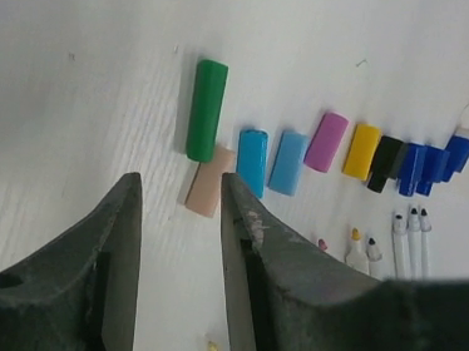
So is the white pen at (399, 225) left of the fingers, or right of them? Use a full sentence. In the photo, the white pen at (399, 225) is found to the right of the gripper.
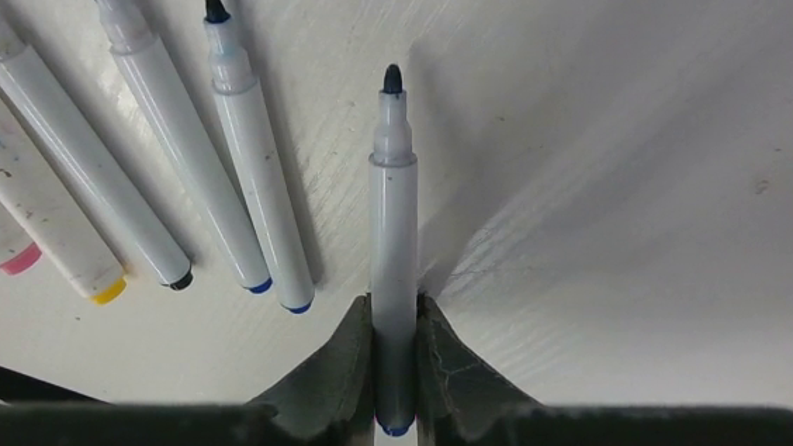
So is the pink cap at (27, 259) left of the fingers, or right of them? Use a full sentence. In the photo, the pink cap at (27, 259) is found to the left of the gripper.
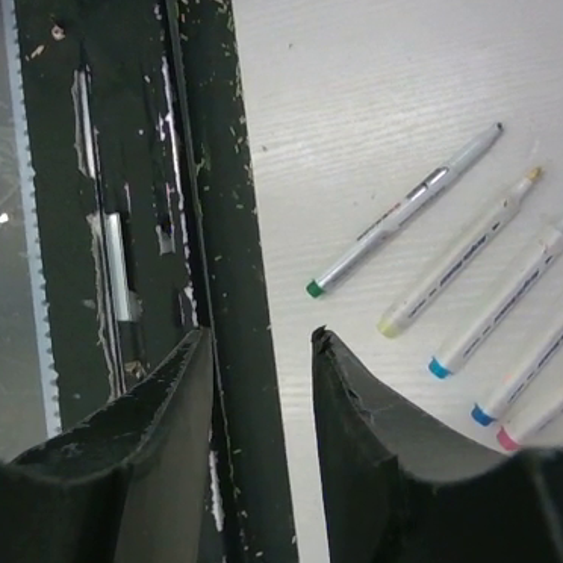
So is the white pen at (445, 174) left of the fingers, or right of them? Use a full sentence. In the photo, the white pen at (445, 174) is found to the right of the gripper.
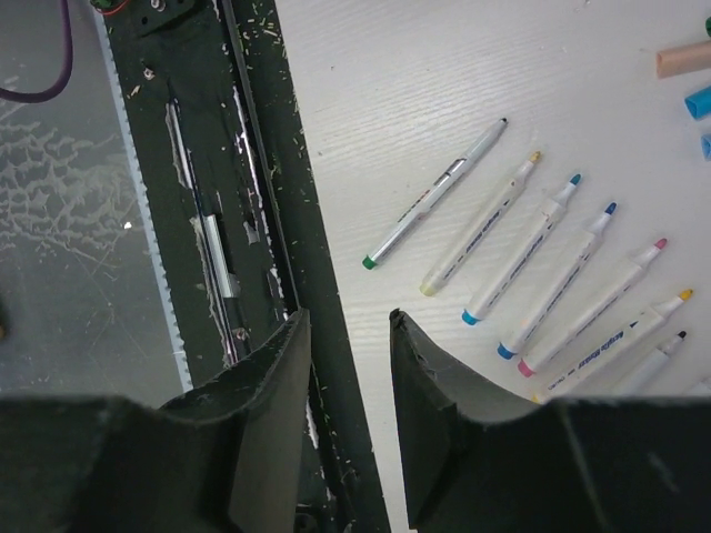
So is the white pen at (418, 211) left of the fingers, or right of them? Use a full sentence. In the photo, the white pen at (418, 211) is found to the right of the gripper.
